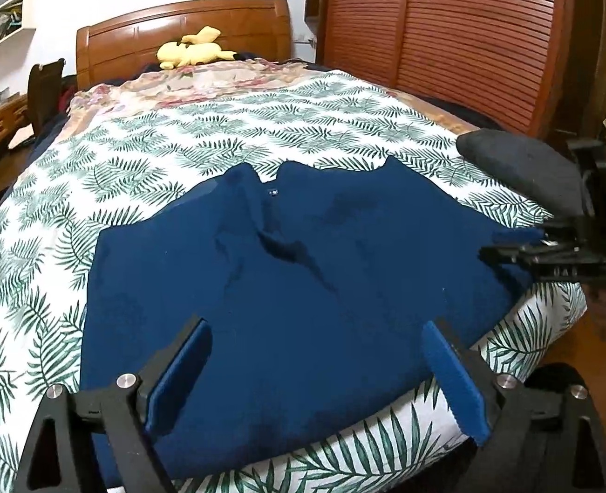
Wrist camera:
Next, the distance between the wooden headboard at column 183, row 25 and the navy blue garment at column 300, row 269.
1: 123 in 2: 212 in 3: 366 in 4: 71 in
4
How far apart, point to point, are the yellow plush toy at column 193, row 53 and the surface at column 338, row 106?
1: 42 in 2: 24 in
1
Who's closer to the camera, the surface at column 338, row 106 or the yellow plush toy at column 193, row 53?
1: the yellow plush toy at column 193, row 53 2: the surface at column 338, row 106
2
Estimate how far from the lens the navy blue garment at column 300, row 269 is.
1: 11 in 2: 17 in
1
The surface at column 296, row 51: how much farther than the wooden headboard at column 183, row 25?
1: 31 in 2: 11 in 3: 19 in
3
